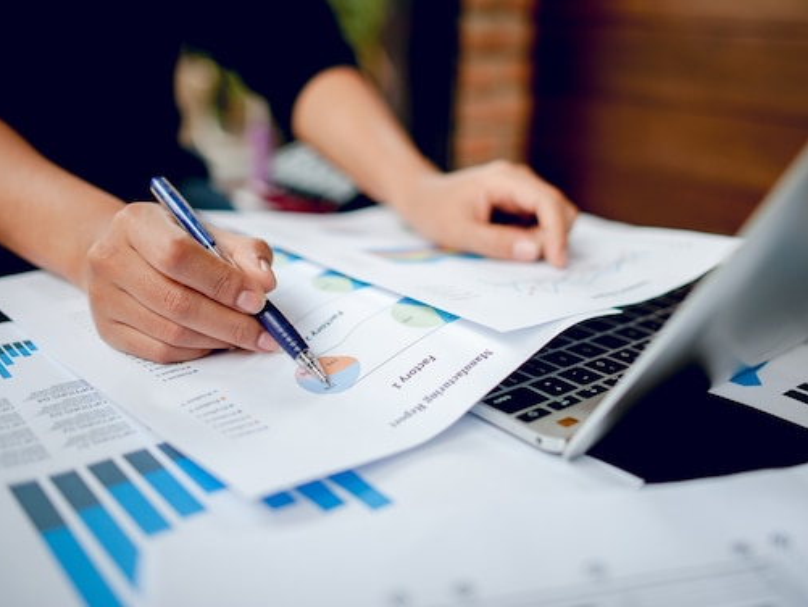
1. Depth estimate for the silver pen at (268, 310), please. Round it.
Approx. 44 centimeters.
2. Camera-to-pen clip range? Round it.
Approx. 47 centimeters.
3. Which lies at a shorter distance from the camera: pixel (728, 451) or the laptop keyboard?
Pixel (728, 451).
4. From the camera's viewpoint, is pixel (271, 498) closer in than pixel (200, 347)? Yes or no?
Yes.
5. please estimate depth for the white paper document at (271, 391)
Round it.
Approx. 42 centimeters.
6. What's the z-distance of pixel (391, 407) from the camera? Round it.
Approx. 40 centimeters.
